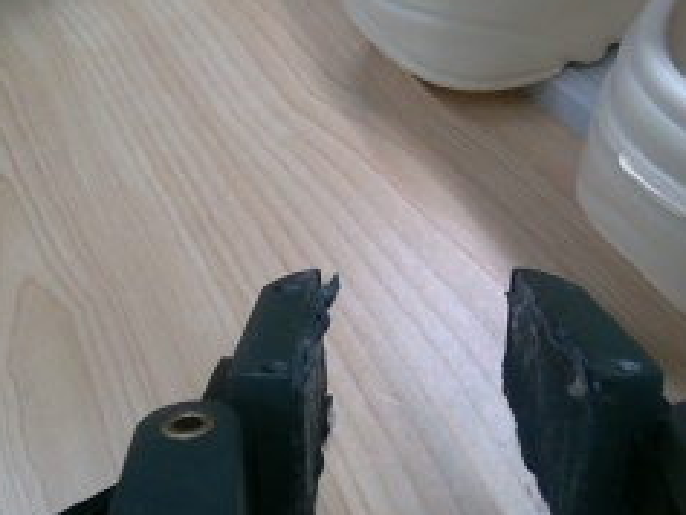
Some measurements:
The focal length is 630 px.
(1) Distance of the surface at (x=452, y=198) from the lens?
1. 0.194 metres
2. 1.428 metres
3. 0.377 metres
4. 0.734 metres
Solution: 1.
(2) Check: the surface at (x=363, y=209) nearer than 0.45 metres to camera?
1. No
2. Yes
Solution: 2.
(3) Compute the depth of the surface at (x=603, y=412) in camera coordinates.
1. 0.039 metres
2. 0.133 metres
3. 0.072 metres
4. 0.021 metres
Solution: 3.
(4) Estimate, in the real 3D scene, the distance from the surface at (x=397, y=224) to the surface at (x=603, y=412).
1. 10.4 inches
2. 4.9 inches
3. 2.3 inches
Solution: 2.
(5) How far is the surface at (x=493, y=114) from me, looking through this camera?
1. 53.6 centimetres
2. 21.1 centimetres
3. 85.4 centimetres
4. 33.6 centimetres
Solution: 2.
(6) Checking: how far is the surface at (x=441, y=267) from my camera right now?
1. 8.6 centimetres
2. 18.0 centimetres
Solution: 2.
